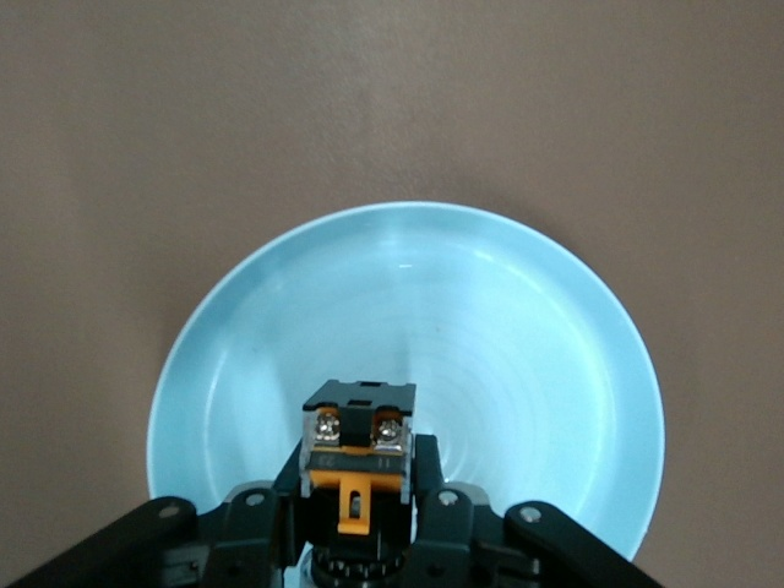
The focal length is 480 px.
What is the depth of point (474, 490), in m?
0.126
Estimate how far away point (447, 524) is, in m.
0.105
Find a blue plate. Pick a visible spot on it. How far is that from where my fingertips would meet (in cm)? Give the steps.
Where the fingertips would meet: at (366, 478), depth ≈ 16.4 cm
Blue plate: at (450, 299), depth ≈ 17.8 cm
Forward = object depth - fingertip depth = 17.8 - 16.4 = 1.4 cm
Right of the fingertips ≈ 3.1 cm
Down from the fingertips ≈ -6.2 cm
Total distance = sqrt(forward^2 + right^2 + down^2) = sqrt(1.4^2 + 3.1^2 + (-6.2)^2) = 7.1 cm
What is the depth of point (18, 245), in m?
0.170
